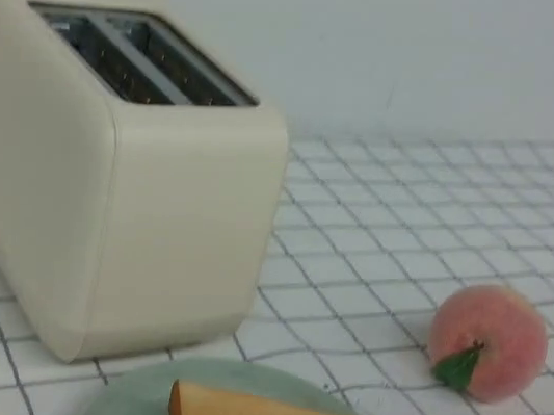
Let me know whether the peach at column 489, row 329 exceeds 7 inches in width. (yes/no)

no

